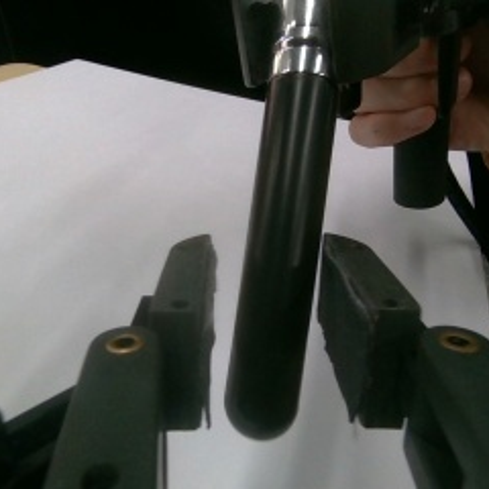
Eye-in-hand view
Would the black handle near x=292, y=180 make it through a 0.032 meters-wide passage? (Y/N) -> Y.
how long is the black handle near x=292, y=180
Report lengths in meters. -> 0.082 meters.
